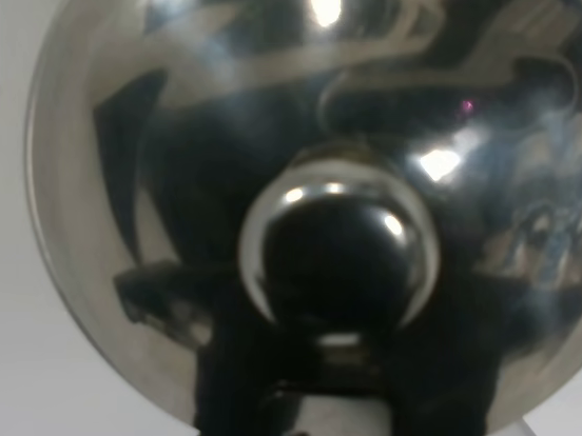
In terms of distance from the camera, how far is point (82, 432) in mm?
388

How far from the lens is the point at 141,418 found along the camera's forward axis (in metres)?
0.39

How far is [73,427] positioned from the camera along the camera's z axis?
38.8 centimetres

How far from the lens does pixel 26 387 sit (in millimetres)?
386
